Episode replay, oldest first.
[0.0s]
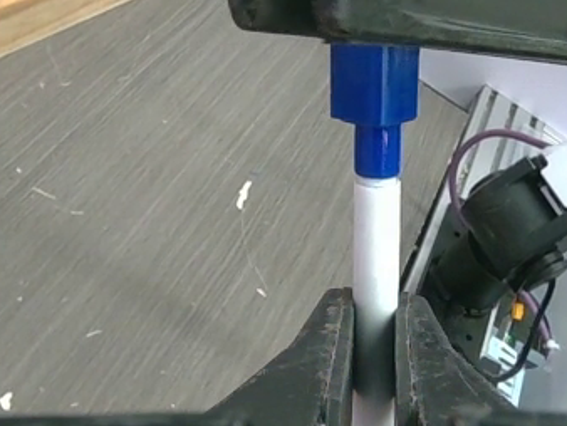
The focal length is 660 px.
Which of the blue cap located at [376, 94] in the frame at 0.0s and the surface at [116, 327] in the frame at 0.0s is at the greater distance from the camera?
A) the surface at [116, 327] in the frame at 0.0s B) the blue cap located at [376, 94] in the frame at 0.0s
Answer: A)
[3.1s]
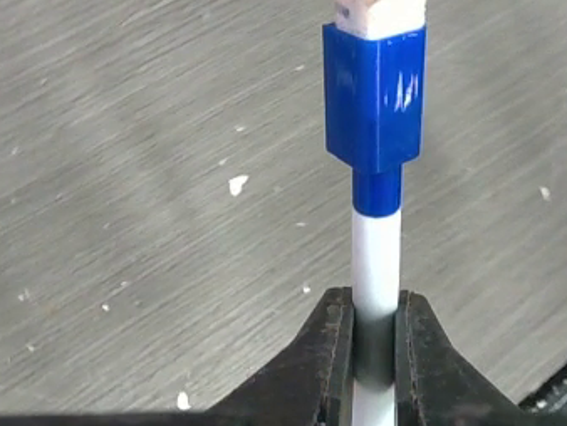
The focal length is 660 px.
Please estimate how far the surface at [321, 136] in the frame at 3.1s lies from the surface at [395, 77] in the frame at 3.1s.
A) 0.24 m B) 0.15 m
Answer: A)
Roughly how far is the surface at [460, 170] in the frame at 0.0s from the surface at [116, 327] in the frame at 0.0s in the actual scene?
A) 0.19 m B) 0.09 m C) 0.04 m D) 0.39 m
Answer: D)
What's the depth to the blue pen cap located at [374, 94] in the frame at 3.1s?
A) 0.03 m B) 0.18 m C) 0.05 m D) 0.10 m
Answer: D)
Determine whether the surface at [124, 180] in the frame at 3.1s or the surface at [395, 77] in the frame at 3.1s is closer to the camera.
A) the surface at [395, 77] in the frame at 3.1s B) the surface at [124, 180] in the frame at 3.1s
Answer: A)
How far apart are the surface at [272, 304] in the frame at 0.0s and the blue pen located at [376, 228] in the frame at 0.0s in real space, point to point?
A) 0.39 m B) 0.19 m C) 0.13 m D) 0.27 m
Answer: A)
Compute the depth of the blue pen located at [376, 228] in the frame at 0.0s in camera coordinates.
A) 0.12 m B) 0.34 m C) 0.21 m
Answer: A)
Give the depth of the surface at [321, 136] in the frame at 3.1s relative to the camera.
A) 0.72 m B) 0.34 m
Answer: B)
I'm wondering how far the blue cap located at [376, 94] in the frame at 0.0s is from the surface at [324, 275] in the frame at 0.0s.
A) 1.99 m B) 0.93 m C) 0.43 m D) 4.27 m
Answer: C)
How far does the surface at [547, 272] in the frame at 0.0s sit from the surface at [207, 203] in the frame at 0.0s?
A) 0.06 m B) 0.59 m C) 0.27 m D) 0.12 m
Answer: C)
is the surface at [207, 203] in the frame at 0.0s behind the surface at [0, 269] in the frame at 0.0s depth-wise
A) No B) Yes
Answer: B)
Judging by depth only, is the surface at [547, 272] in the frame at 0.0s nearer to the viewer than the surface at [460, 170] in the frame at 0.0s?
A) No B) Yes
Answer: B)
